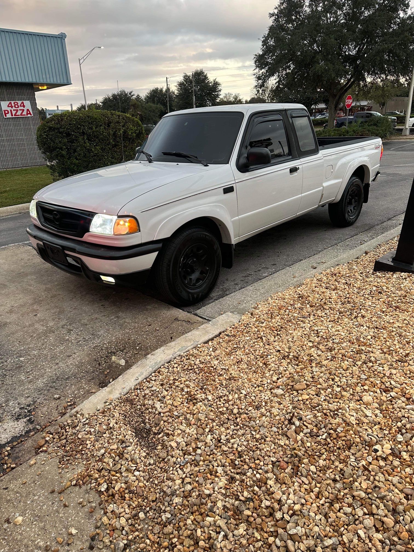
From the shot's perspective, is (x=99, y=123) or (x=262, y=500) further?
(x=99, y=123)

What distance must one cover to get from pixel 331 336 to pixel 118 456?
1.88m

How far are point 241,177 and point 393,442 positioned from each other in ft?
9.92

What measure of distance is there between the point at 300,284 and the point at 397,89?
62.0 m

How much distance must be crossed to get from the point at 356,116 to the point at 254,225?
38.5 metres

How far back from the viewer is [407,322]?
3344 millimetres

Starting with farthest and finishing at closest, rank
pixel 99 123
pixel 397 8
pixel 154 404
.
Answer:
pixel 397 8, pixel 99 123, pixel 154 404

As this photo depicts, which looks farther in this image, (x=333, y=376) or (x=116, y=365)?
(x=116, y=365)

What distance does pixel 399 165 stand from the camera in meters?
14.4

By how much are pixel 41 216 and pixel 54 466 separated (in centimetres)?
271

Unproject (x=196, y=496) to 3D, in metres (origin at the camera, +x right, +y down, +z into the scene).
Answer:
(-0.05, 1.15, 2.07)

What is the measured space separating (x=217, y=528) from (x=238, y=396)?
92 centimetres

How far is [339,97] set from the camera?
29484 millimetres

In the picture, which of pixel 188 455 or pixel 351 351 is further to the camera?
pixel 351 351

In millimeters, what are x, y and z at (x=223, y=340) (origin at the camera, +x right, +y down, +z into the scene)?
(146, 561, 3438)

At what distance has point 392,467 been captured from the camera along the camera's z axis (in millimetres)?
2076

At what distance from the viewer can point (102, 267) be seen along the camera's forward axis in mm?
3592

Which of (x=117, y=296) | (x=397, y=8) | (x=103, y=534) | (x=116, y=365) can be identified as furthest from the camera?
(x=397, y=8)

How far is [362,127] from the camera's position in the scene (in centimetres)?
2472

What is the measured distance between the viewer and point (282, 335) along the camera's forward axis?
11.1 feet

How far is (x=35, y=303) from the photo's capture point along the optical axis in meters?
4.48

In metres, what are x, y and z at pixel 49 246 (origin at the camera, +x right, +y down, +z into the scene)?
(-1.58, -0.29, 3.97)

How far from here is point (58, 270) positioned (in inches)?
216
